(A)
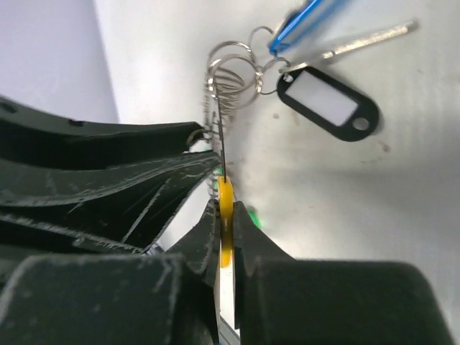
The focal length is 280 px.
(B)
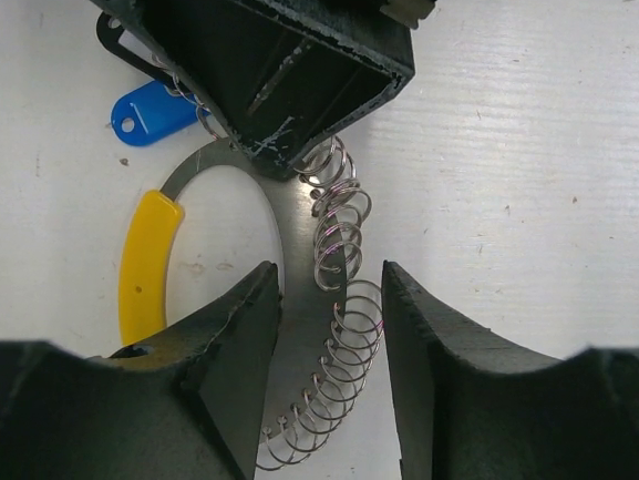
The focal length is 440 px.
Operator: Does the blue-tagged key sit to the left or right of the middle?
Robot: left
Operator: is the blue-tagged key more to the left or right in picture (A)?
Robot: right
